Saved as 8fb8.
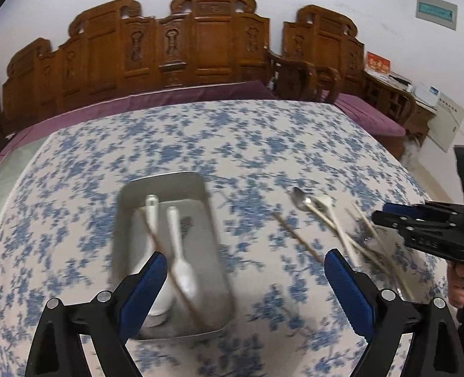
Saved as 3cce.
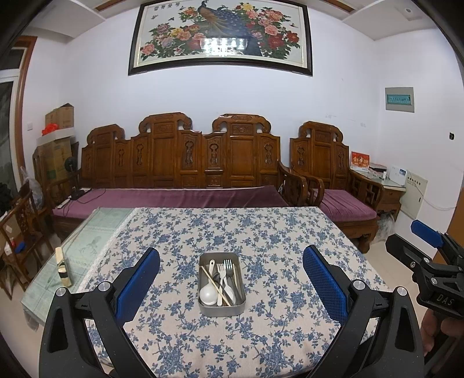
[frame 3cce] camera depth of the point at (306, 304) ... 41.5 centimetres
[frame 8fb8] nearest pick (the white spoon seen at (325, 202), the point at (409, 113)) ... the white spoon seen at (325, 202)
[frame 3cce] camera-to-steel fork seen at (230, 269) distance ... 55.2 centimetres
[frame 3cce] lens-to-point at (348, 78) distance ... 131.3 centimetres
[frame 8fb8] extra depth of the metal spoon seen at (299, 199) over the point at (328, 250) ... 5.7 centimetres
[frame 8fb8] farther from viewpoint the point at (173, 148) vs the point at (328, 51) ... the point at (328, 51)
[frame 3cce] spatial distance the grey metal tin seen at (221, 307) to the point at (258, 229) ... 45.8 centimetres
